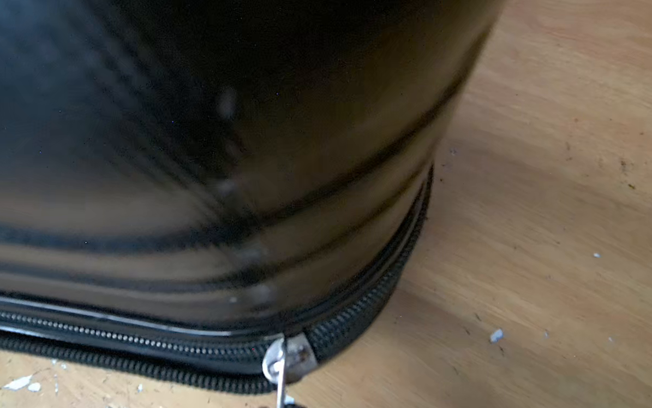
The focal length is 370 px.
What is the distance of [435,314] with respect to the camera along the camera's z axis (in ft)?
0.682

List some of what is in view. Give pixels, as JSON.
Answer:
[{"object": "slider", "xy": [291, 358]}, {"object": "zippers", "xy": [133, 347]}]

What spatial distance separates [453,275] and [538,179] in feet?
0.274

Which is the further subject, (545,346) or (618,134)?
(618,134)

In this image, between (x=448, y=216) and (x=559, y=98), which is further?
(x=559, y=98)

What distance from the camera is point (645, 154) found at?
0.867 ft

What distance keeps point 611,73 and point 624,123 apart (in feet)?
0.138

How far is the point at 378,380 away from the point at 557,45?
0.264 meters

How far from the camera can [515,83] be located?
11.40 inches

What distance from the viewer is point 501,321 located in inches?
8.23

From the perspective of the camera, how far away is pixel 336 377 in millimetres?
189

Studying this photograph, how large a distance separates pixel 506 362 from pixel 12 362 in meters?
0.267

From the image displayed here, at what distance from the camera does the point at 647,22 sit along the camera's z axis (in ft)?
1.056

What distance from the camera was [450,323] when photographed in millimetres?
206

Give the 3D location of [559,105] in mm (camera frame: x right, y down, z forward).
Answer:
(152, -61, 281)

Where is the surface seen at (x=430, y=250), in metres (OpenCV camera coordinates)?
(0.058, 0.026, 0.224)

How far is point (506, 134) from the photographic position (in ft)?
0.877

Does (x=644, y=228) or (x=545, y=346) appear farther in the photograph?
(x=644, y=228)
